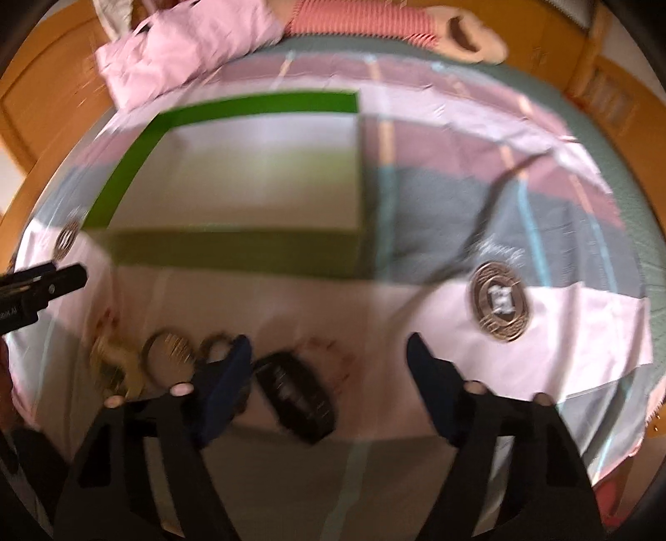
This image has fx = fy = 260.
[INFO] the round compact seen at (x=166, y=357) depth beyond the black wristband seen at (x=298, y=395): 4.1cm
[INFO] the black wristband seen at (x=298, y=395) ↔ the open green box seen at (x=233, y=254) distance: 10.9cm
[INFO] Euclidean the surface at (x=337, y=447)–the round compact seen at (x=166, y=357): 15.9cm
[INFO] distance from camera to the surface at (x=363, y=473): 14.4cm
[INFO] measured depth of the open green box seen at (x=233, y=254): 18.1cm
